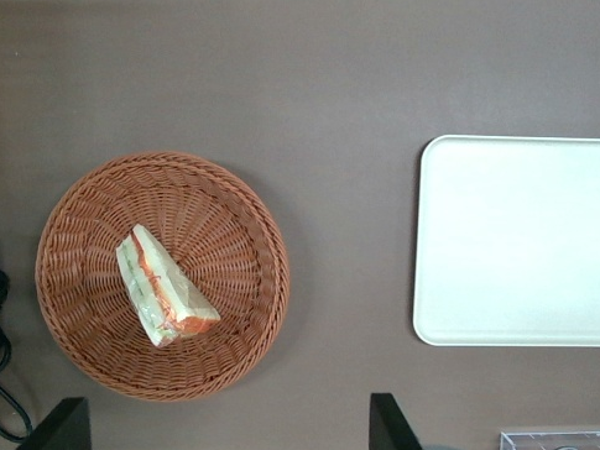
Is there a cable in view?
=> Yes, a black cable is at the left edge.
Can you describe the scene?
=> A grey surface is seen from above, with a wrapped sandwich in a round wicker basket on the left and a pale rectangular tray on the right. Dark gripper fingers show at the bottom edge, along with a black cable at the left and part of a clear object at the lower right.
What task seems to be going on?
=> Probably moving food between containers
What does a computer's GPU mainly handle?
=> Graphics and parallel calculations
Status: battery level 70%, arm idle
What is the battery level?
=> The battery level is 70%.
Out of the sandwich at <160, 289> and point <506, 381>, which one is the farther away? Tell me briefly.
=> That would be point <506, 381>.
